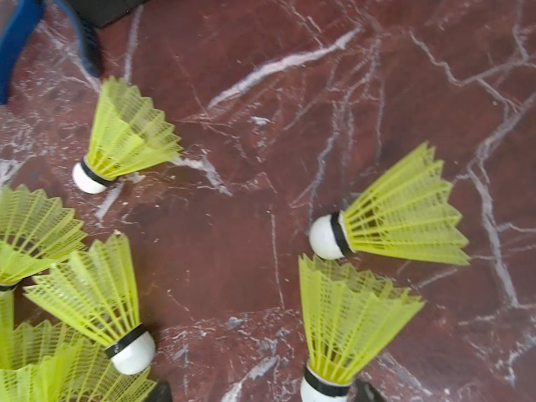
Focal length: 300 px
The neon yellow-green shuttlecock at 31,230 is the target. Which way does the neon yellow shuttlecock at 356,310 have to move in the image to reach it, right or left?
Answer:
left
depth check: moving the neon yellow-green shuttlecock at 31,230 to the neon yellow shuttlecock at 356,310, does it go closer to the camera or farther from it?
Answer:
closer
In this photo, would you say the neon yellow-green shuttlecock at 31,230 is down or up from the neon yellow shuttlecock at 356,310?
Answer:
up
